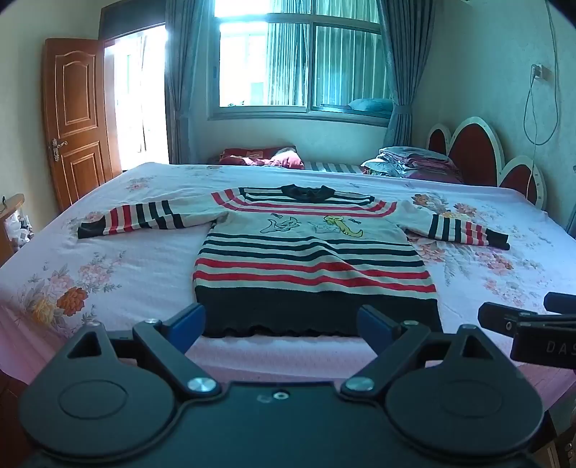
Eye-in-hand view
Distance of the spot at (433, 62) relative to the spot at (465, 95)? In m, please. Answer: about 0.50 m
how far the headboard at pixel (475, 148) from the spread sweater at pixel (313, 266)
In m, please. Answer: about 1.72 m
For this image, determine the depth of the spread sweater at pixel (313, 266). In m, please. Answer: about 0.46 m
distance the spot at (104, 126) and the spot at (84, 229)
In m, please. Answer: about 2.34 m
